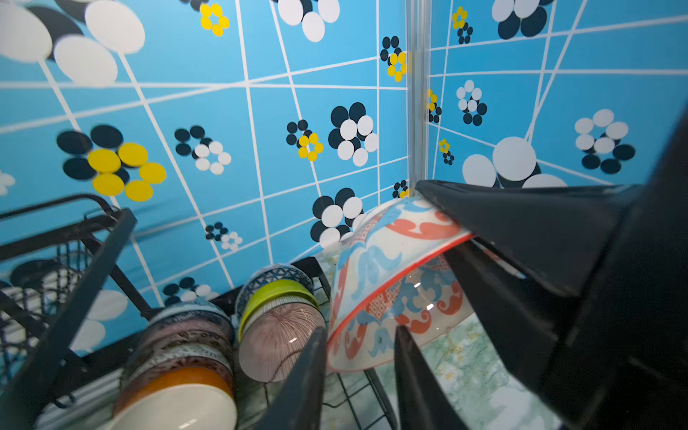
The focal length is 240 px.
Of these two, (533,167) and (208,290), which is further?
(208,290)

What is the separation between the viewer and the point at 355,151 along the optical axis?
1.807ft

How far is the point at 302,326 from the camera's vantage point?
34.8 cm

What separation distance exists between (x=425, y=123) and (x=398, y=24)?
20.1 cm

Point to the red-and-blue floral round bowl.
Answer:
(375, 267)

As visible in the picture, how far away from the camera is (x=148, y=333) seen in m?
0.292

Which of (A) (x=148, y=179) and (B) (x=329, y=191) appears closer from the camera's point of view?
(A) (x=148, y=179)

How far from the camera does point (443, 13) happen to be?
1.499 feet

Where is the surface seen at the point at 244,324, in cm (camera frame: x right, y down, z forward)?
(-14.5, 14.9, 31.5)

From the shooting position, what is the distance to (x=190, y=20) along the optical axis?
33.6cm

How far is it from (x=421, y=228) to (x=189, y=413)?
37.5 cm

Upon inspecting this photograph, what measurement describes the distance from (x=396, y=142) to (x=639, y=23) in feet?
1.308

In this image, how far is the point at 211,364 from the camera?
275 millimetres

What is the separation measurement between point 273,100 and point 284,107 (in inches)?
0.86

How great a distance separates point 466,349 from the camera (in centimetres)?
35.1

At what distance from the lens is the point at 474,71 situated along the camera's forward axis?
17.55 inches

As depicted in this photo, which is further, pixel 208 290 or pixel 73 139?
pixel 208 290

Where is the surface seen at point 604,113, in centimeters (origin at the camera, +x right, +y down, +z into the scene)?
(32.9, -11.0, 31.7)
